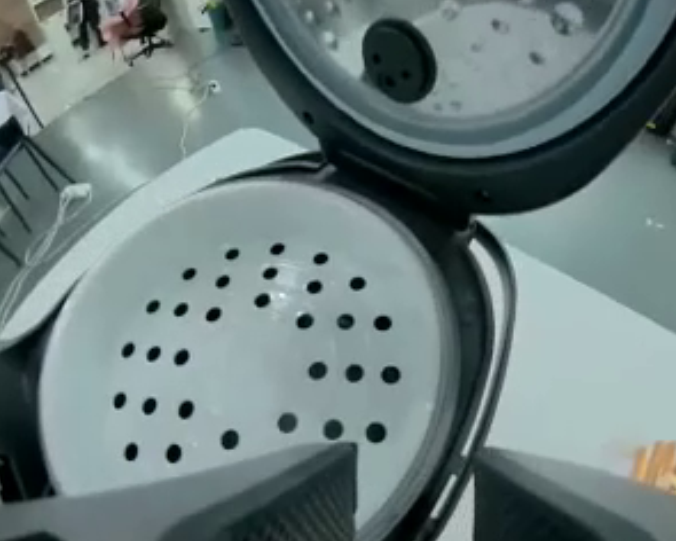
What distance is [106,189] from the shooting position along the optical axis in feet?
6.352

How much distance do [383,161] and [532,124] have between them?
9.1 cm

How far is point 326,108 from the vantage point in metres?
0.209

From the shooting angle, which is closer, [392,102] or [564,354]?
[392,102]

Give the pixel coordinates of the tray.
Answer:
[244, 349]

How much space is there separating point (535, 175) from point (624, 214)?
182.0 centimetres

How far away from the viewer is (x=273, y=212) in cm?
16.8

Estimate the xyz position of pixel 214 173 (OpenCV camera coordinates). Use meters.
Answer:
(-0.209, -0.161, 0.575)

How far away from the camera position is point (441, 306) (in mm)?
177

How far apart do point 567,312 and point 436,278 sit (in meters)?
0.275

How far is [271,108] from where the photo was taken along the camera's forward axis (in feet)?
7.205

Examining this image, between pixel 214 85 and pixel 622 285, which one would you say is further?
pixel 214 85

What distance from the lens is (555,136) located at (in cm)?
12.0

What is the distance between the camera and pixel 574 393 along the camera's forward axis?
294 millimetres

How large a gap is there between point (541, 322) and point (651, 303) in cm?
128.4

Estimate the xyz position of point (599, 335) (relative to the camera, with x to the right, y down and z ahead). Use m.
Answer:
(0.300, 0.077, 0.322)

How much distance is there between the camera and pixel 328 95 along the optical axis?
203 mm

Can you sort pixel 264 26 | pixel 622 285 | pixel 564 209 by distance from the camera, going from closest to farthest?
pixel 264 26
pixel 622 285
pixel 564 209
